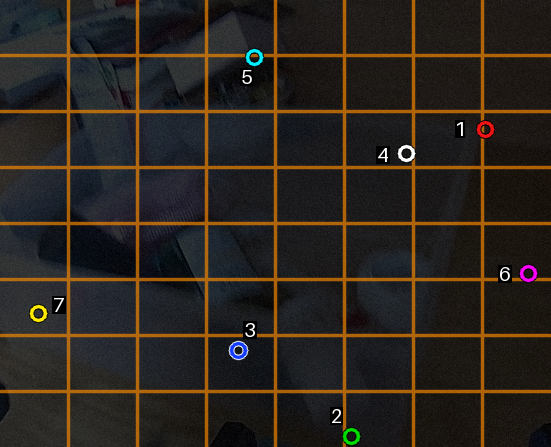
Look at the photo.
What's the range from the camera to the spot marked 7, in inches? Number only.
9.2
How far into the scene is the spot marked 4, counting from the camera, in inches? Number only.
10.5
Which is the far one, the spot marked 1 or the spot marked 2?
spot marked 1
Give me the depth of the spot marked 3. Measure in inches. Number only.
6.6
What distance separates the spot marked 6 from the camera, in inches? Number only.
9.7
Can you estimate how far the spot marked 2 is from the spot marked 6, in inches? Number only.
5.7
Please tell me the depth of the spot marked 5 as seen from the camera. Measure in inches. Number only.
14.6
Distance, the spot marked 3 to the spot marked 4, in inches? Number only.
6.2
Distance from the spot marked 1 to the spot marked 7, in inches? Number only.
13.9
